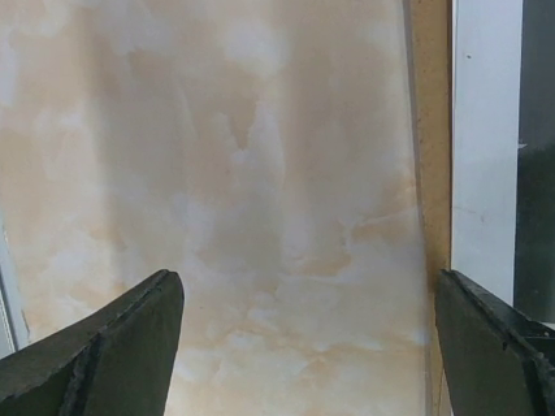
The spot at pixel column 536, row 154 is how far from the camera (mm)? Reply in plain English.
The depth is 136 mm.
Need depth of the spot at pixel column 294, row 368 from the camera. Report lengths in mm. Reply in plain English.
Its depth is about 170 mm.
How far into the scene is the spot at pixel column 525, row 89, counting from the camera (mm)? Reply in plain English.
The spot at pixel column 525, row 89 sits about 133 mm away.
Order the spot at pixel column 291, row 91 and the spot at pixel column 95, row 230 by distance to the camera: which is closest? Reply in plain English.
That's the spot at pixel column 291, row 91.
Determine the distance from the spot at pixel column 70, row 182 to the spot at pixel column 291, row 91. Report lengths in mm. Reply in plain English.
Close to 74 mm.
